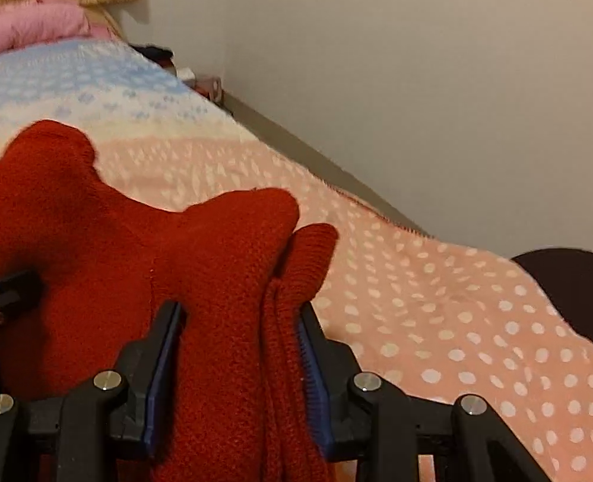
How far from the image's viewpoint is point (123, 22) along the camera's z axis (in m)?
1.436

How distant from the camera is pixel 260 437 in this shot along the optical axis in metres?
0.085

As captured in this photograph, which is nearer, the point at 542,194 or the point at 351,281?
the point at 351,281

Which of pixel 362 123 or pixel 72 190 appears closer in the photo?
pixel 72 190

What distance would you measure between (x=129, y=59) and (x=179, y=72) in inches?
43.16

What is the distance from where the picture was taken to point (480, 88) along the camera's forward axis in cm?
86.5

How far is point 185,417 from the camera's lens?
8.3 centimetres

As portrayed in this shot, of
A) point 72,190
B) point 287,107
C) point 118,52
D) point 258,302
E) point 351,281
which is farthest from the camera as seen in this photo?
point 287,107

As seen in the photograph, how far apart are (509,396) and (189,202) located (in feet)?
0.923

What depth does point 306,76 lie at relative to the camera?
4.555 feet

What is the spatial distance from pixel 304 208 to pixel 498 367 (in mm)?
220

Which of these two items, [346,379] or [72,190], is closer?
[346,379]

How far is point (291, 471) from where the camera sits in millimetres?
84

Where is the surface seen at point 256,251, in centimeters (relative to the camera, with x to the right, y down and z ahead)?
(-1.3, 0.3, 12.0)

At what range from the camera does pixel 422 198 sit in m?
1.169

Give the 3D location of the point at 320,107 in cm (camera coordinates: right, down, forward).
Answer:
(10.6, -52.9, 139.8)

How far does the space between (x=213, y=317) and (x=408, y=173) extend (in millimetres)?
1177

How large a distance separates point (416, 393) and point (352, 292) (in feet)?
0.312

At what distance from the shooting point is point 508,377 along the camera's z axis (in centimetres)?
17.1

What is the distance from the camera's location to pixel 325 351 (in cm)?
9.4

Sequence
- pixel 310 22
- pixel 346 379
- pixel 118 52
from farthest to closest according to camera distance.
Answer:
pixel 310 22
pixel 118 52
pixel 346 379

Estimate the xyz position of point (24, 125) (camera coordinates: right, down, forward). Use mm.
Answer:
(-367, -157, 381)

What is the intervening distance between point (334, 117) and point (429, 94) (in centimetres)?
44.3
